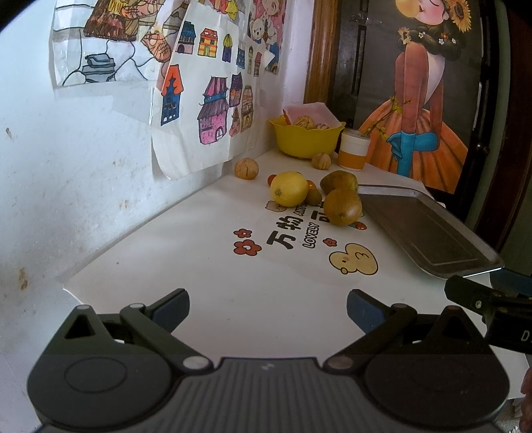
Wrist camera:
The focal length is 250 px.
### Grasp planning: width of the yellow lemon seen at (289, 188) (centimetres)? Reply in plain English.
The real-world width of the yellow lemon seen at (289, 188) is close to 5.7 cm.

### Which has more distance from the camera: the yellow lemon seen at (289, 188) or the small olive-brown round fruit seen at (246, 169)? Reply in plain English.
When the small olive-brown round fruit seen at (246, 169) and the yellow lemon seen at (289, 188) are compared by camera distance, the farther is the small olive-brown round fruit.

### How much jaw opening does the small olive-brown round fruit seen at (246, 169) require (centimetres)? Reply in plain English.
From the image, the width of the small olive-brown round fruit seen at (246, 169) is estimated at 4.5 cm.

